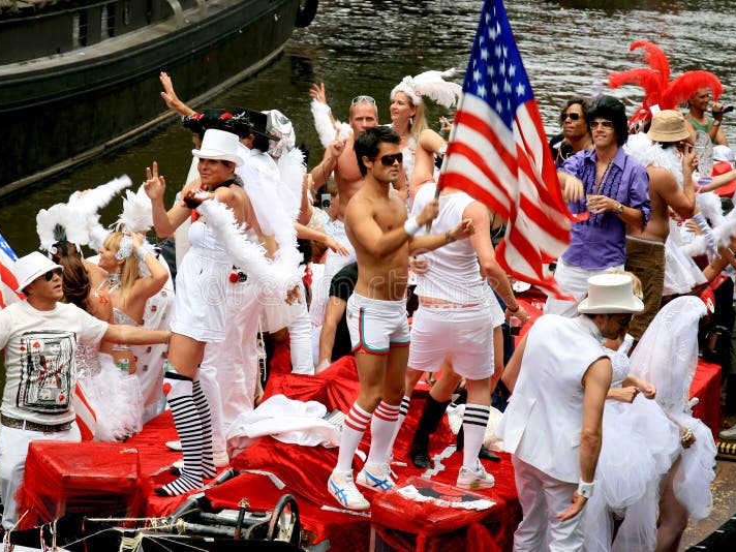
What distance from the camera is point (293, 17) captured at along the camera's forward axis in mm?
50337

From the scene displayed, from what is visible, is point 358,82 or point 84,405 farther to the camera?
point 358,82

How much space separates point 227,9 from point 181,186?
11.8 meters

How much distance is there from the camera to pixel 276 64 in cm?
4749

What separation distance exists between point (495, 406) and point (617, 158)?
1932mm

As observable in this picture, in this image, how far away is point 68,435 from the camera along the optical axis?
498 inches

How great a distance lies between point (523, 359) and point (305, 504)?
173 cm

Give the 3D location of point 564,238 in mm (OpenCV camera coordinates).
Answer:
(1022, -196, 12512)

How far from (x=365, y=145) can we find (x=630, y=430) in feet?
7.48

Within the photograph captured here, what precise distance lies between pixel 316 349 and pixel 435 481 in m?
3.76

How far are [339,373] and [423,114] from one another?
3.03 meters

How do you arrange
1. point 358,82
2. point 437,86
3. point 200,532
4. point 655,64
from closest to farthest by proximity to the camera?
point 200,532
point 437,86
point 655,64
point 358,82

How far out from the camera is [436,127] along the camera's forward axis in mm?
37130

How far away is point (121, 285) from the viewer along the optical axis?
1432 centimetres

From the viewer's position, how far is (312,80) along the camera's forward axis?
145ft

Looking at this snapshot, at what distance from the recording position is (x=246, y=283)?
13302 mm

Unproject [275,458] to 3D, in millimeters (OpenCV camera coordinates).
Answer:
(-498, 981, 12959)

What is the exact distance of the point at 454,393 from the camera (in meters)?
15.1

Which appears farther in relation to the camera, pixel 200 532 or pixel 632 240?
pixel 632 240

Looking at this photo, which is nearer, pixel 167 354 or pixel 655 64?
pixel 167 354

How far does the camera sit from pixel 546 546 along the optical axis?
12.1 meters

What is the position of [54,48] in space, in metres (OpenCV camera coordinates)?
(-4.32, -3.14, 33.14)

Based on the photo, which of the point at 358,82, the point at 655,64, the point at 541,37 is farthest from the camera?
the point at 541,37
